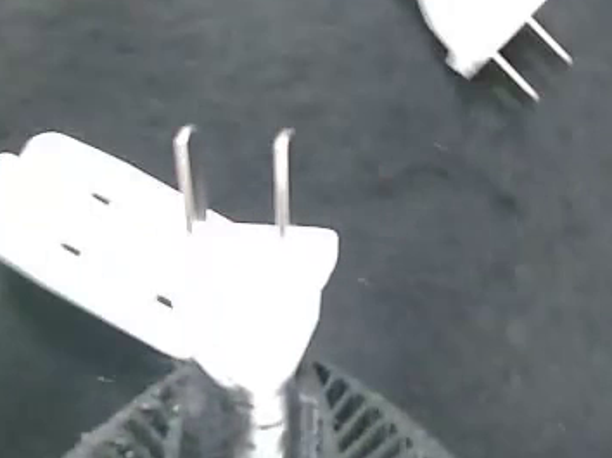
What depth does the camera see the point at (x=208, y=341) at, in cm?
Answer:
11 cm.
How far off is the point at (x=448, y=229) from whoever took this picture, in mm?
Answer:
183 mm.
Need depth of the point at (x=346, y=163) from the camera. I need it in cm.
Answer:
18 cm.
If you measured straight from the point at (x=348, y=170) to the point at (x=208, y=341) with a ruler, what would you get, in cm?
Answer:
9 cm.
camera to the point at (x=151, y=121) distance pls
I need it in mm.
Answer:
181 mm.
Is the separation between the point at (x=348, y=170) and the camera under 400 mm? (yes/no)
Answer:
Yes.
